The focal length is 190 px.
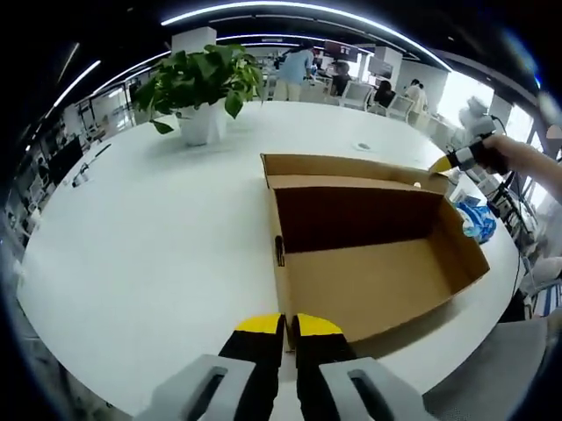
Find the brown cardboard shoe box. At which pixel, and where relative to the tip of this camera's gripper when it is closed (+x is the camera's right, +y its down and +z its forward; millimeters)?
(369, 253), offset (116, -15, 121)

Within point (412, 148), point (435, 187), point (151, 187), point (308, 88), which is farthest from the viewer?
point (308, 88)

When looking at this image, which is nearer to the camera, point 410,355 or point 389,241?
point 410,355

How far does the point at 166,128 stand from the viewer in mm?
400

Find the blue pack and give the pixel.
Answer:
[480, 219]

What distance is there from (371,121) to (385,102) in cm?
228.0

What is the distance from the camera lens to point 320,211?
0.695ft

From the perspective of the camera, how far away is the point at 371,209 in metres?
0.220

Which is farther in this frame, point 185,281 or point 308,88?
point 308,88

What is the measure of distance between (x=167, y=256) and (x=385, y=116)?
315.8cm

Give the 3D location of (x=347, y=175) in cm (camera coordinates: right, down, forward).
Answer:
(11.3, -10.5, 34.3)

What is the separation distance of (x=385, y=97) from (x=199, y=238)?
127.69 inches

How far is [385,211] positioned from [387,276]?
90mm

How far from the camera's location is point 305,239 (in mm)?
237

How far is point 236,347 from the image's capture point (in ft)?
0.221

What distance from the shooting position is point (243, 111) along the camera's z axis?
663 millimetres

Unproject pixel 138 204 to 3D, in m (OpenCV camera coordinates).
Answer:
(-0.314, -0.050, 0.287)

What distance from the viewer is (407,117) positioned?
213.2 cm

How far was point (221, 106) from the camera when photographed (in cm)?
38.7

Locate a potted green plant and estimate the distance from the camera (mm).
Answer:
(200, 83), 274 mm
